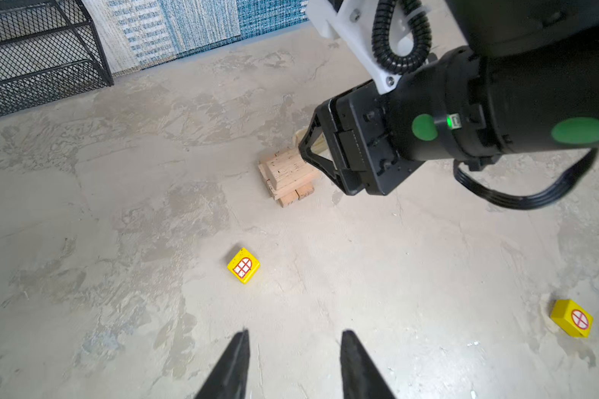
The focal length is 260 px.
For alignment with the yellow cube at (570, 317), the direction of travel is right.
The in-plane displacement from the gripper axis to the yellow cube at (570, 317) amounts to 13.5 inches to the right and 8.0 inches down.
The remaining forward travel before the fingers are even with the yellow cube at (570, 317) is 5.6 inches.
